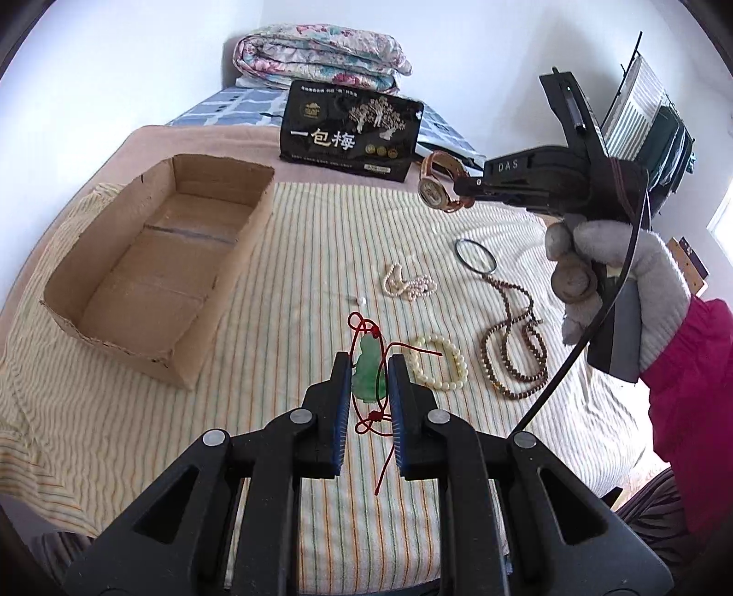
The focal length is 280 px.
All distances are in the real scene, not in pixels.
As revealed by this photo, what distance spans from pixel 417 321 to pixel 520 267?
0.771 feet

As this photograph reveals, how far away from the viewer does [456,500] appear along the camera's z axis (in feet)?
0.148

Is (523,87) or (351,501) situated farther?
(523,87)

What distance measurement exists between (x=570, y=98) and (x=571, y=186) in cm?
6.8

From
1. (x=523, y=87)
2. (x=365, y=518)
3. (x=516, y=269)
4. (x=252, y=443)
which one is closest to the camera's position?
(x=252, y=443)

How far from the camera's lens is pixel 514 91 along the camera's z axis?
50.86 inches

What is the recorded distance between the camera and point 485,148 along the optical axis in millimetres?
1648

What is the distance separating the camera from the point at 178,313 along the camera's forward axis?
21.8 centimetres

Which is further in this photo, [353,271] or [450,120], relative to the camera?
[450,120]

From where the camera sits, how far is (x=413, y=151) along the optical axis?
0.441 meters

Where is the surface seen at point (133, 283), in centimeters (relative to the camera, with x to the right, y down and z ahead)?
(-23.8, -1.3, 21.9)

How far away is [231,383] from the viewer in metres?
0.203

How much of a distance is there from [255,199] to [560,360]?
446 mm

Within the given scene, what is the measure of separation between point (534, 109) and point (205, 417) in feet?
7.312

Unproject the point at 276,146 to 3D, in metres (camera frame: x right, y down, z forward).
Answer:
(-0.177, -0.294, 0.479)

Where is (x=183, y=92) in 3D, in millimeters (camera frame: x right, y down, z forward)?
(-562, -620, 556)

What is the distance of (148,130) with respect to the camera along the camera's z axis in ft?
1.365

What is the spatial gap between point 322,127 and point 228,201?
20.9cm

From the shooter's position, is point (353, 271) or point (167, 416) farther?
point (353, 271)

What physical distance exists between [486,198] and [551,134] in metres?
2.094

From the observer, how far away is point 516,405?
24.8 cm

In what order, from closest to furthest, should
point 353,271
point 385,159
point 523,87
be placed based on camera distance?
1. point 353,271
2. point 385,159
3. point 523,87

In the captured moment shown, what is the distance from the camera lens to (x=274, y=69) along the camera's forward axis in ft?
2.665
